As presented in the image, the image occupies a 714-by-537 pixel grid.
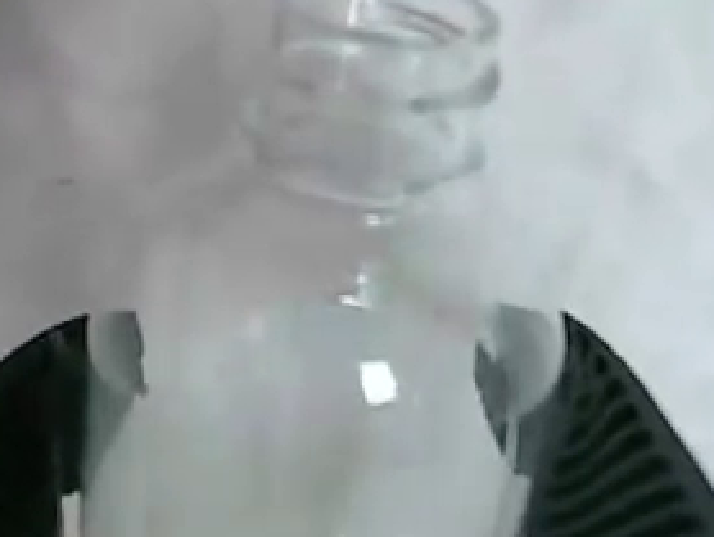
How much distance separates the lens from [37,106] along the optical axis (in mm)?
128

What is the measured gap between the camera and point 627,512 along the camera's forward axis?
0.104 m

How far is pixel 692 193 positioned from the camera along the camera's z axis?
0.131 meters

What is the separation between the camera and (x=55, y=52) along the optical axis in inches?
4.91

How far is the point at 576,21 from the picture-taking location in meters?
0.123

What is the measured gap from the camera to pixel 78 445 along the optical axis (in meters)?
0.118

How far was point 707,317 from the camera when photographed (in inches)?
5.43

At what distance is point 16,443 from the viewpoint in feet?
0.361

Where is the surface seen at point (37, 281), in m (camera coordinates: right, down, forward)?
(-0.038, 0.002, 0.137)

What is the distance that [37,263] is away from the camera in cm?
13.6
